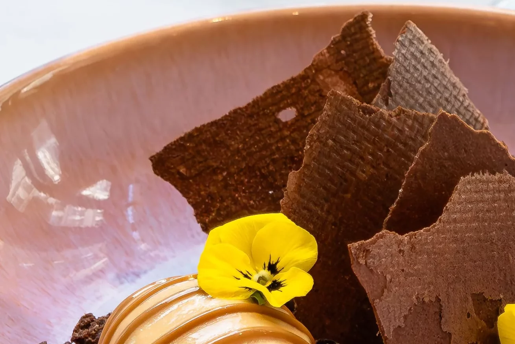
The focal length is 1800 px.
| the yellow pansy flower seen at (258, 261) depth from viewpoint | 43.3 centimeters. |
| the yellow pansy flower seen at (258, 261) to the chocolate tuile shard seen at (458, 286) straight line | 4.9 centimeters. |
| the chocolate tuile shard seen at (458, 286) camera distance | 42.5 centimeters. |
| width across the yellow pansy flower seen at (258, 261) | 2.9 centimeters. |
